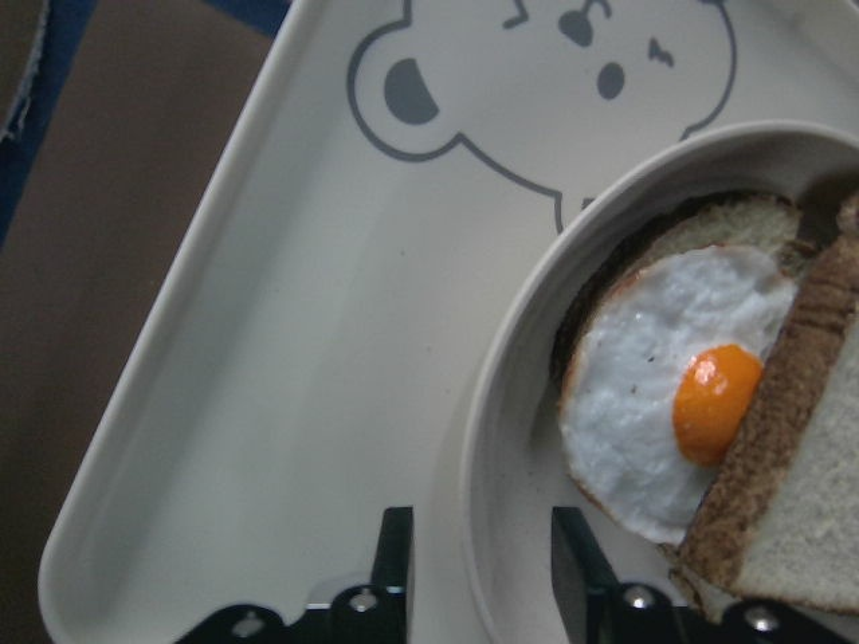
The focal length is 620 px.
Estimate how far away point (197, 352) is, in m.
0.173
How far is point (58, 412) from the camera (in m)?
0.165
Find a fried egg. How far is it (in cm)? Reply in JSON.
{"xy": [663, 374], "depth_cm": 17.4}
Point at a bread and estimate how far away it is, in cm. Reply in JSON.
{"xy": [773, 530], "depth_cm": 15.8}
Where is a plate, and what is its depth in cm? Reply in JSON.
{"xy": [514, 470], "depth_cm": 21.0}
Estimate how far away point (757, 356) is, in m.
0.173
